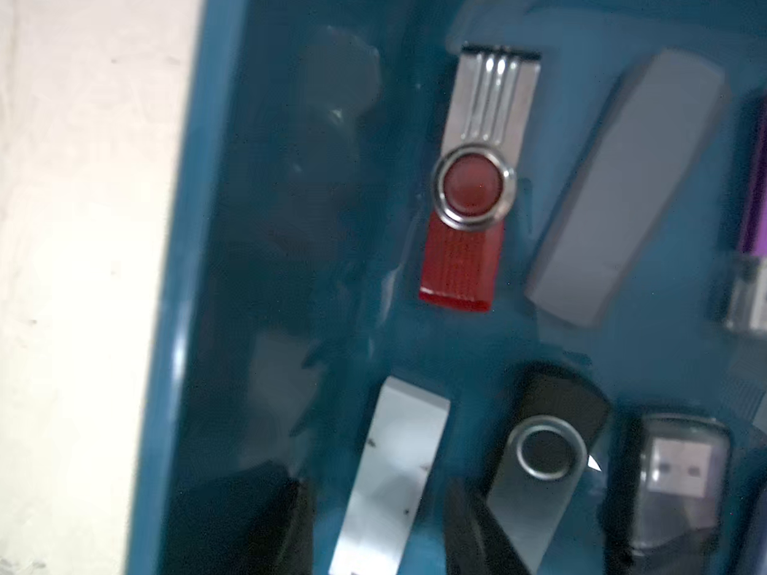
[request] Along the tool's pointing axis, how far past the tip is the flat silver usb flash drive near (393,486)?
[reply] 0.012 meters.
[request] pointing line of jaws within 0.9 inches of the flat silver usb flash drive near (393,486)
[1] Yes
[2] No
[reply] 1
